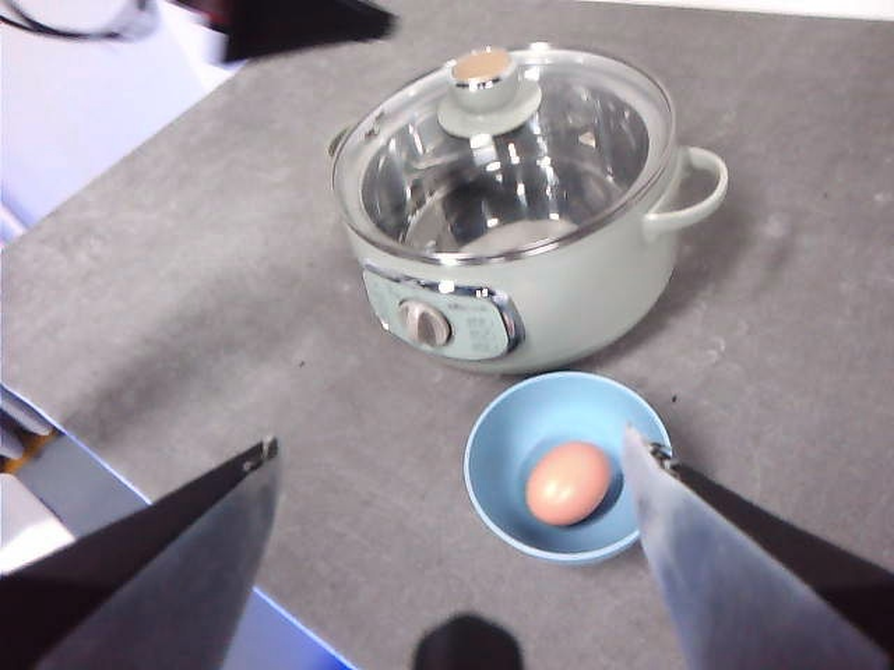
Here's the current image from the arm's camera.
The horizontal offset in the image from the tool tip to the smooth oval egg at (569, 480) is 0.067 m to the right.
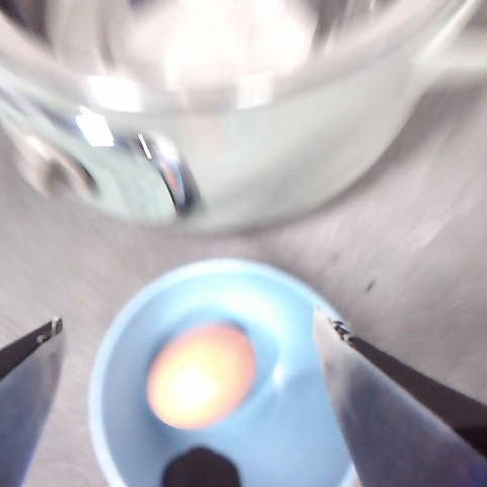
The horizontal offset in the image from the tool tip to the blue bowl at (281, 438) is 0.044 m to the right.
